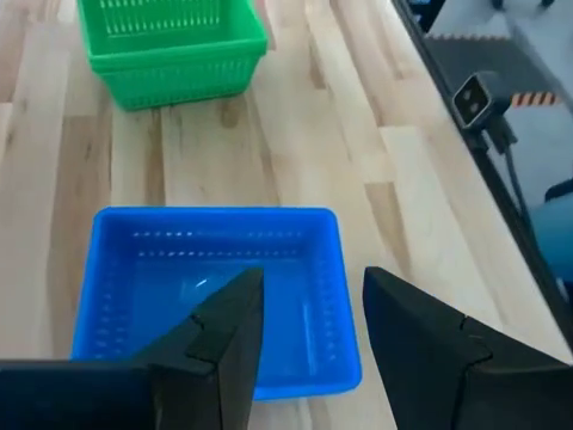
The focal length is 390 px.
<question>Depth order question: does the surface at (x=117, y=185) come after the surface at (x=398, y=120) going away from the camera? Answer in JSON.</question>
<answer>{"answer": false}</answer>
<question>Depth order question: does the surface at (x=518, y=28) come after the surface at (x=81, y=148) going away from the camera? Answer in JSON.</question>
<answer>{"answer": true}</answer>
<question>Depth order question: does the surface at (x=148, y=301) come after the surface at (x=407, y=72) going away from the camera? Answer in JSON.</question>
<answer>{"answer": false}</answer>
<question>Distance, the surface at (x=148, y=301) to the surface at (x=518, y=28) in metres? Answer in JSON.</question>
<answer>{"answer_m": 2.741}</answer>
<question>In this picture, how far from the camera is the surface at (x=137, y=292) in metres? Answer in JSON.</question>
<answer>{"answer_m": 0.280}</answer>
<question>how far is the surface at (x=81, y=148) from the surface at (x=117, y=185) in real life
In metres, please. Answer in JSON.</question>
<answer>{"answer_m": 0.052}</answer>
